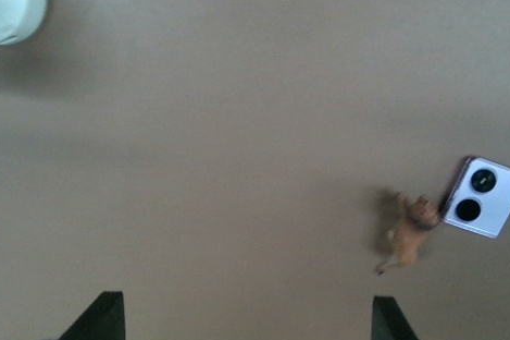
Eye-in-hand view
1. Relative to my gripper, is the phone seen at x=485, y=193 on the left or the right?
right
2. How far must the end effector move forward until its tips are level with the phone seen at x=485, y=193?
33.7 cm
